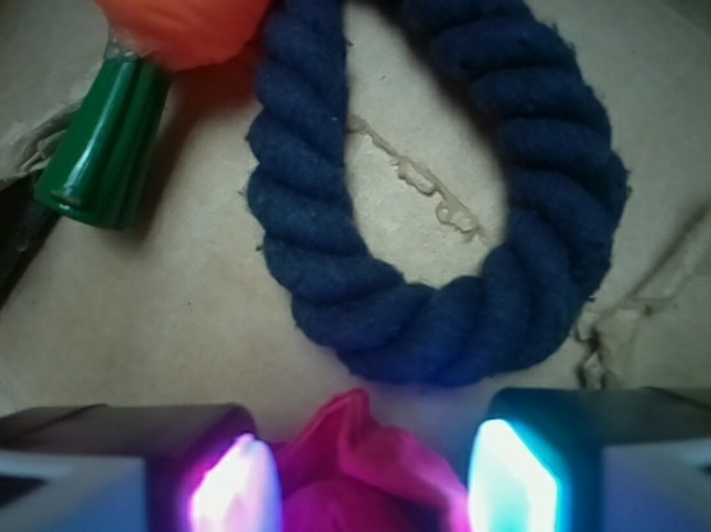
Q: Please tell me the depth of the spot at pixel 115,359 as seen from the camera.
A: ~8.7 centimeters.
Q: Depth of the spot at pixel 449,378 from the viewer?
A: ~6.5 centimeters.
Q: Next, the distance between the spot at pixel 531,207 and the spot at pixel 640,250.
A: ~2.7 centimeters.
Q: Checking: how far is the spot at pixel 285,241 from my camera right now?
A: ~7.0 centimeters.
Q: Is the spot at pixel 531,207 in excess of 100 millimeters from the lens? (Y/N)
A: N.
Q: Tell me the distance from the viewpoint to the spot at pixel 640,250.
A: ~7.7 centimeters.
